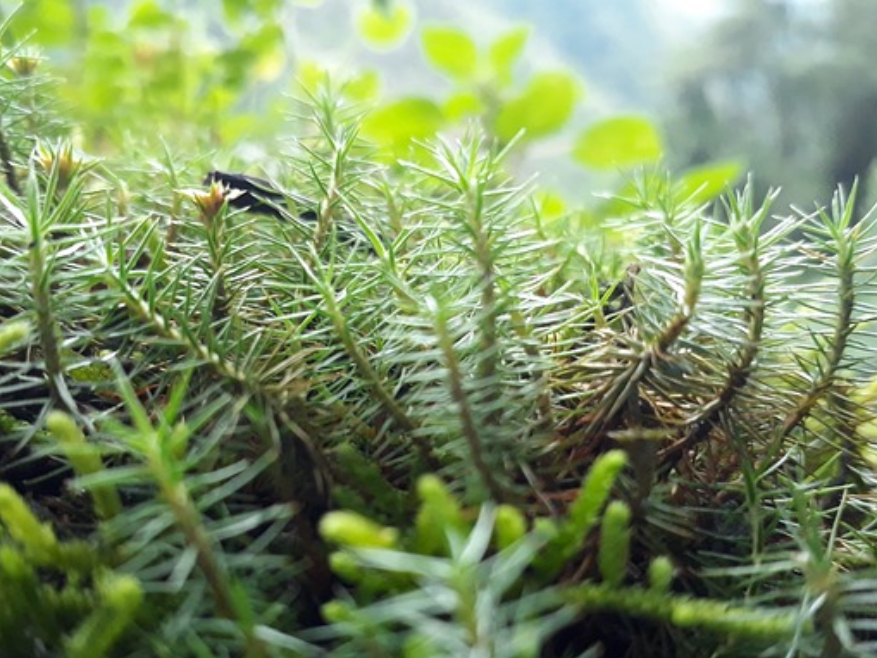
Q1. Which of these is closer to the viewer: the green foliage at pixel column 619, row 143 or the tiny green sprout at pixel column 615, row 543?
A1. The tiny green sprout

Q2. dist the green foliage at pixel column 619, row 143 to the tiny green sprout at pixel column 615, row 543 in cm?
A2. 12.0 cm

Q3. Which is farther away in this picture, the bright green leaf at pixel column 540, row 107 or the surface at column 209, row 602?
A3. The bright green leaf at pixel column 540, row 107

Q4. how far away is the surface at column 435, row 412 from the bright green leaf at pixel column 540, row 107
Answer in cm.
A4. 10.8 cm

